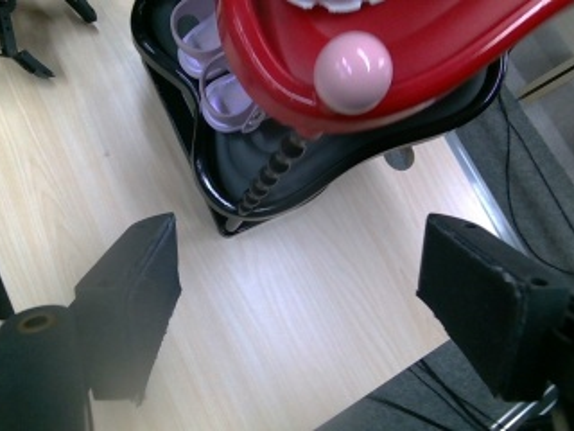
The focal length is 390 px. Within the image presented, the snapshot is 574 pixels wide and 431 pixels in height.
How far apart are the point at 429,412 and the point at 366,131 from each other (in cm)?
108.7

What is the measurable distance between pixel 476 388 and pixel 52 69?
1.350 meters

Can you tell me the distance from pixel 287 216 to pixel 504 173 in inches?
48.38

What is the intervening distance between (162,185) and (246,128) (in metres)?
0.168

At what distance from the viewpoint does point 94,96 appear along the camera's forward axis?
1.521 feet

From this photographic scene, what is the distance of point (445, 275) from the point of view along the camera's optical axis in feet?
0.300

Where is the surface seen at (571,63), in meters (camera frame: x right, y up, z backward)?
(0.985, 0.528, -1.406)

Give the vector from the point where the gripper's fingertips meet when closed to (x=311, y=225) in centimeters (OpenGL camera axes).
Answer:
(2.8, -0.4, -39.1)

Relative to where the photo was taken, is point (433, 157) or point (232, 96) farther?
point (433, 157)

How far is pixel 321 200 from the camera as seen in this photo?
1.689 ft

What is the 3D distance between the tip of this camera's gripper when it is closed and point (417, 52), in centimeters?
12.0

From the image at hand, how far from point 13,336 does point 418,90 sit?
0.171 m

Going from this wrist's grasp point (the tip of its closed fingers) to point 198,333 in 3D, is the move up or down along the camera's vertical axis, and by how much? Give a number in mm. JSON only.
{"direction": "down", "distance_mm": 125}

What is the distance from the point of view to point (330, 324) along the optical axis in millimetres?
482

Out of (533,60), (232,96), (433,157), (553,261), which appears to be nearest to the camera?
(232,96)

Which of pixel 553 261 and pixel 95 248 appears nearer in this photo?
pixel 95 248

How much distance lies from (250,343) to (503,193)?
4.185 feet

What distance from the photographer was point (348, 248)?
510mm

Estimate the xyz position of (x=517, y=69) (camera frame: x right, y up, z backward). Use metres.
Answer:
(0.898, 0.573, -1.568)

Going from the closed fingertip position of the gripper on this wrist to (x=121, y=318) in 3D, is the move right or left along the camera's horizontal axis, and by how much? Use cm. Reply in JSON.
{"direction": "left", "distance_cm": 3.1}

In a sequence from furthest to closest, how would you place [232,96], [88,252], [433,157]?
[433,157]
[88,252]
[232,96]

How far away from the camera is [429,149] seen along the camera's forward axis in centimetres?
58.0

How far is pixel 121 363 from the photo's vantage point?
69 millimetres

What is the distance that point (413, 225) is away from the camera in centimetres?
54.5

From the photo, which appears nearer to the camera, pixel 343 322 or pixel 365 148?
pixel 365 148

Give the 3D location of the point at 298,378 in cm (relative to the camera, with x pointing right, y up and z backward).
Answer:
(1.3, -19.1, -45.7)

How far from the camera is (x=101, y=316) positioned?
2.60 inches
